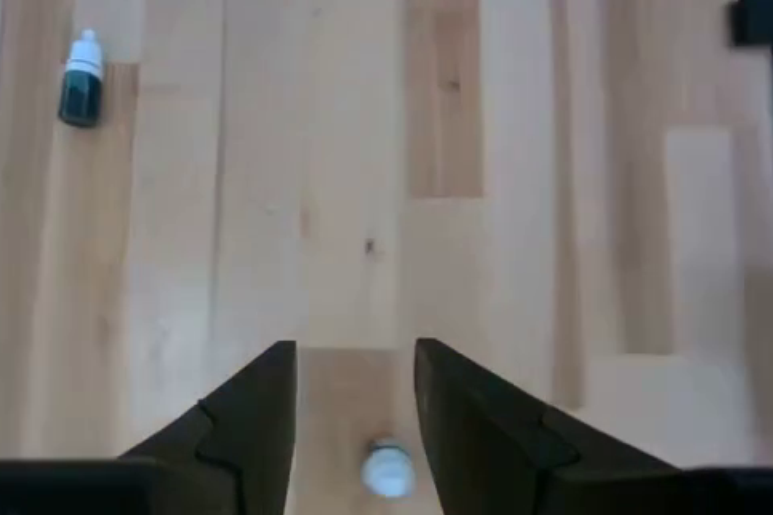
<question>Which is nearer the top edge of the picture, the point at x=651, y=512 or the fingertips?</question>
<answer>the fingertips</answer>
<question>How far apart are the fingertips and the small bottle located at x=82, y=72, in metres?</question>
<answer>0.225</answer>
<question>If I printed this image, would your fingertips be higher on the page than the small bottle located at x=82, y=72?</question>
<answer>no</answer>
